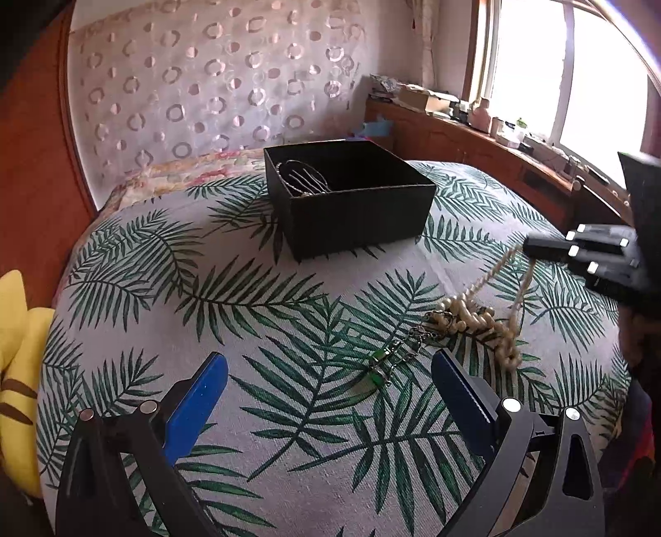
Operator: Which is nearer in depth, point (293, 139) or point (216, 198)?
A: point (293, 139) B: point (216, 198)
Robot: B: point (216, 198)
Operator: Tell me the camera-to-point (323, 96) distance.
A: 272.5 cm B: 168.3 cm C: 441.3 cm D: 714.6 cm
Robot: B: 168.3 cm
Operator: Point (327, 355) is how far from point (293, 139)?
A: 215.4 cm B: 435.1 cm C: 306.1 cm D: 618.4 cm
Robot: A: 215.4 cm
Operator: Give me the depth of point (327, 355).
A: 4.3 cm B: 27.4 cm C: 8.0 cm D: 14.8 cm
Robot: D: 14.8 cm
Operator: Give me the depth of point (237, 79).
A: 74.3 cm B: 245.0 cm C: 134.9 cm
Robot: C: 134.9 cm
